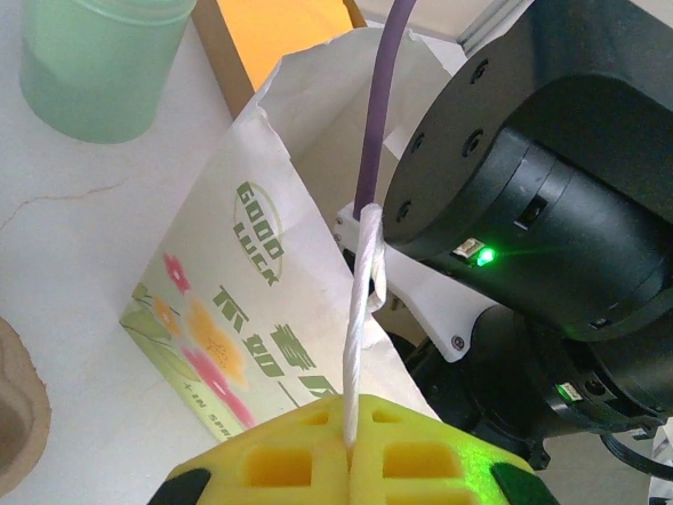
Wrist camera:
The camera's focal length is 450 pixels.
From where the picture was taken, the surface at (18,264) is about 32 cm away.
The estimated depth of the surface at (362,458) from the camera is 7 cm.
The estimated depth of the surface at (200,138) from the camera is 44 cm.
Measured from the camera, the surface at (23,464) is 22 cm away.
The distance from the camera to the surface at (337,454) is 7 cm.
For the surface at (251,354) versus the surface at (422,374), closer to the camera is the surface at (422,374).
